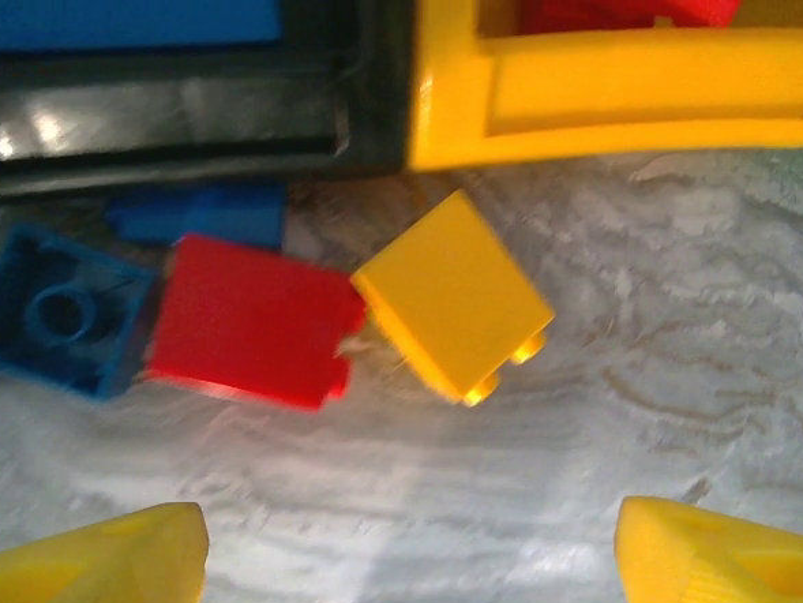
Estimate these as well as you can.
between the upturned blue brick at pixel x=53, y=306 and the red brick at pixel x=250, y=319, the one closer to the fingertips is the red brick.
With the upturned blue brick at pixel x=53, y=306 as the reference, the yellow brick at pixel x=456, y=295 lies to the right in the picture.
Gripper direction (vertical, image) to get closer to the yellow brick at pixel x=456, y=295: up.
